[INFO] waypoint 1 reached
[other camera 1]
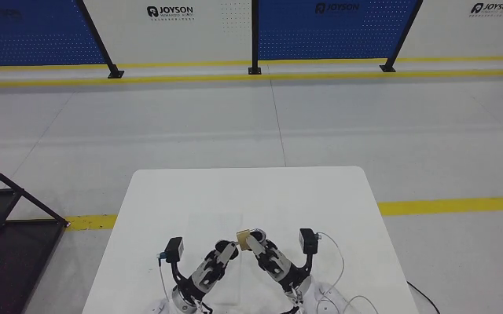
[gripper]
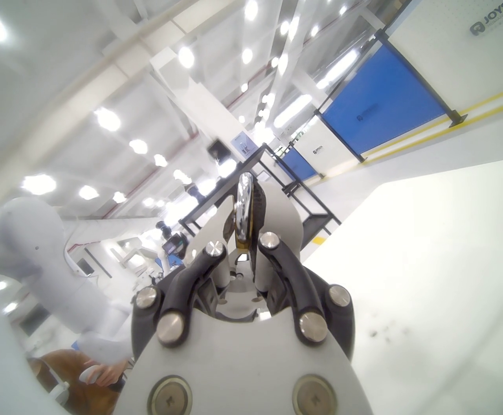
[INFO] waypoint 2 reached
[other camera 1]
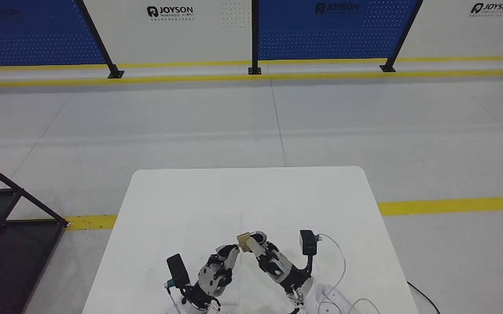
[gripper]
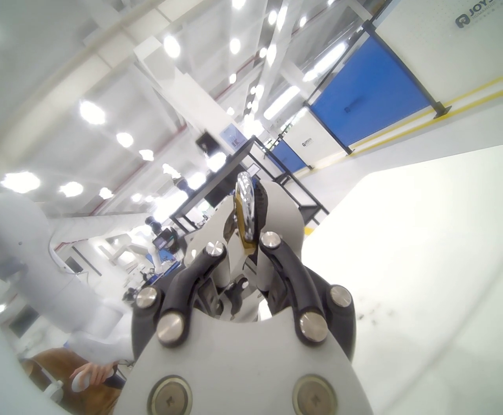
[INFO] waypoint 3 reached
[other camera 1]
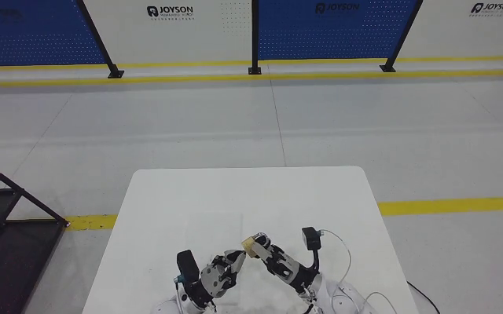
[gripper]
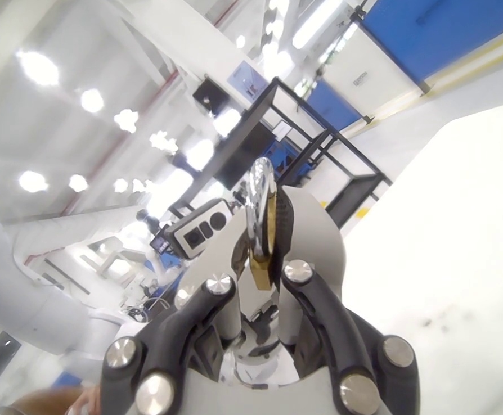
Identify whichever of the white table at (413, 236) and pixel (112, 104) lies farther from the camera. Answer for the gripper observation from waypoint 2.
pixel (112, 104)

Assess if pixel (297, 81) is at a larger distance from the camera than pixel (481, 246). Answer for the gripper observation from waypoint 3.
yes

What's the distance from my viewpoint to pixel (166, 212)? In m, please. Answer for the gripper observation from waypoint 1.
5.65 metres

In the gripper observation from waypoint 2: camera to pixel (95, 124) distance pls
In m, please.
2.76 metres

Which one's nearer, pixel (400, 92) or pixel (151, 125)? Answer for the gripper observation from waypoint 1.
pixel (400, 92)

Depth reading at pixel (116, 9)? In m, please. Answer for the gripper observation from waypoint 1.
1.79 metres

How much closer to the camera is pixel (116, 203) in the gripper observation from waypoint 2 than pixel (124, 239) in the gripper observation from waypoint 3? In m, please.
0.86 metres

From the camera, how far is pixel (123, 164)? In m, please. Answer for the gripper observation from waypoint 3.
4.96 metres

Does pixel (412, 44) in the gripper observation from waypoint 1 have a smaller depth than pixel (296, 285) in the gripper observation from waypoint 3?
no

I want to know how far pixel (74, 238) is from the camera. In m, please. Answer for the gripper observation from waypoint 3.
4.84 metres

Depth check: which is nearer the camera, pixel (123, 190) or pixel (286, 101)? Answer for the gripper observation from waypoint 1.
pixel (123, 190)

